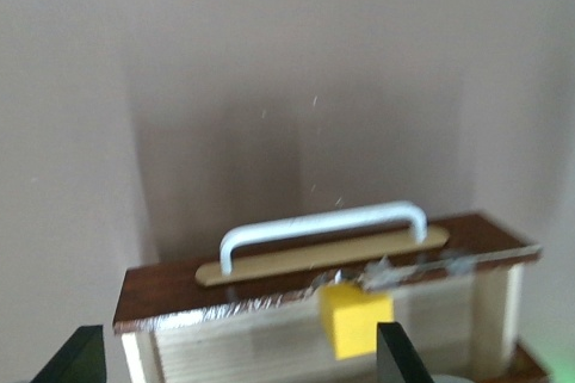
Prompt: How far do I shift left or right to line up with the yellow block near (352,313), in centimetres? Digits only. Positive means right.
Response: +7.3

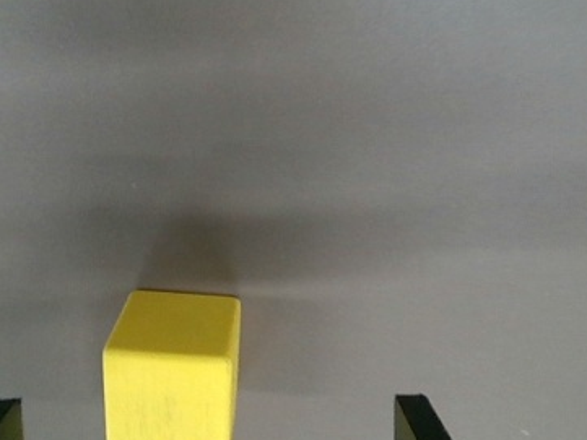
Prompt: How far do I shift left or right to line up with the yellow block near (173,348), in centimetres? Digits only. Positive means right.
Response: -1.8

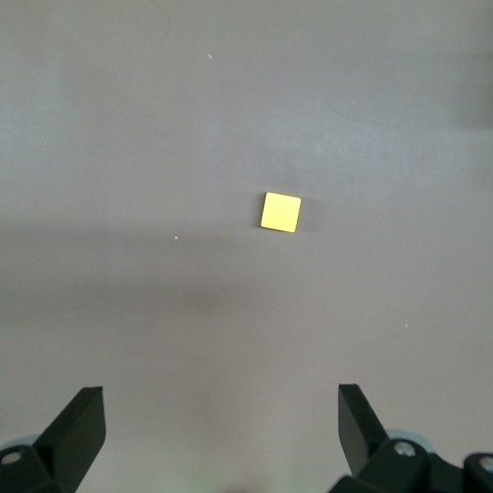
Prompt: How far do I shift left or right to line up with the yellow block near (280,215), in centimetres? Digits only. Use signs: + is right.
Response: +6.1

